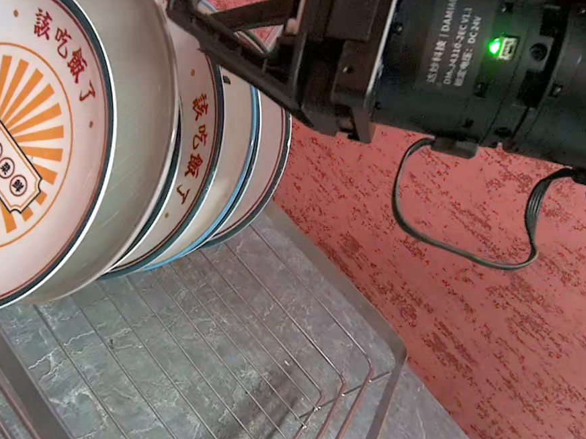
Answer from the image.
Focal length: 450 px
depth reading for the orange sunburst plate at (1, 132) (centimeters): 23.7
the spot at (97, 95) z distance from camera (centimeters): 22.7
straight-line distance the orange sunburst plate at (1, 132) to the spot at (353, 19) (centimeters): 19.7
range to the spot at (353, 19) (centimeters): 17.1
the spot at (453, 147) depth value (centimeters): 20.2
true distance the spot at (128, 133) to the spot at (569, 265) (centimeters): 64.6
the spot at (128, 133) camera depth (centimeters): 22.9
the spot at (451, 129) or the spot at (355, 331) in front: spot at (451, 129)
